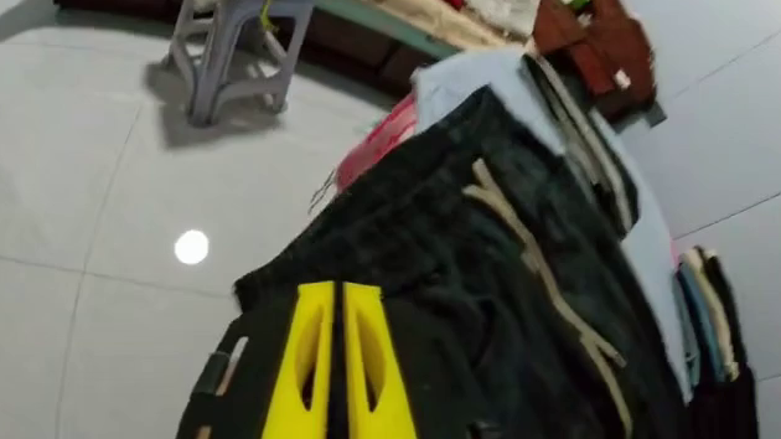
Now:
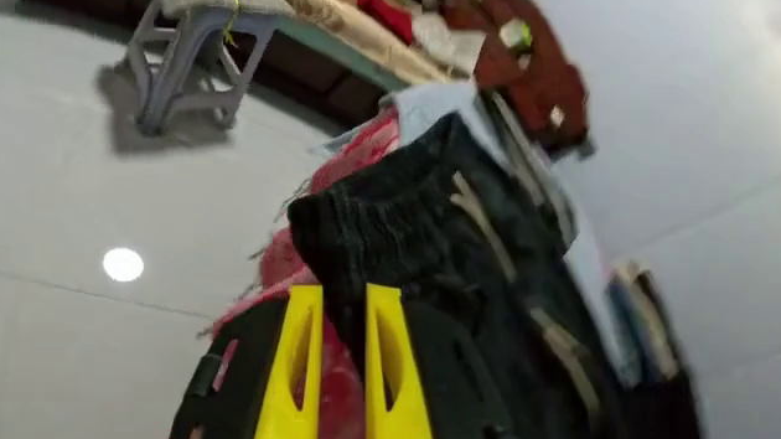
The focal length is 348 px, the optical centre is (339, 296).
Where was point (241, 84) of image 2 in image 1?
[287, 68]
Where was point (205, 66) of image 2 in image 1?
[252, 52]
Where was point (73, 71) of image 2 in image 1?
[120, 71]
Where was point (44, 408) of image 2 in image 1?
[103, 394]
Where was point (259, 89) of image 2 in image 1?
[309, 70]
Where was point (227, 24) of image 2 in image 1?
[262, 10]
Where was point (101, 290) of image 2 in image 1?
[155, 280]
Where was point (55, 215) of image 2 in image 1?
[110, 211]
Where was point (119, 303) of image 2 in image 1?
[172, 291]
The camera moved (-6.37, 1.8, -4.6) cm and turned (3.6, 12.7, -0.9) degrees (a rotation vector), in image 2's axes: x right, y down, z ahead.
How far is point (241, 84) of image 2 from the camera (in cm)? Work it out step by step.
Match in image 1: (287, 68)
Lens distortion: too large to triangulate
Estimated depth ≈ 121.7 cm
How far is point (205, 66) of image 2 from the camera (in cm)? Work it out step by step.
Match in image 1: (252, 52)
Lens distortion: too large to triangulate
Estimated depth ≈ 139.3 cm
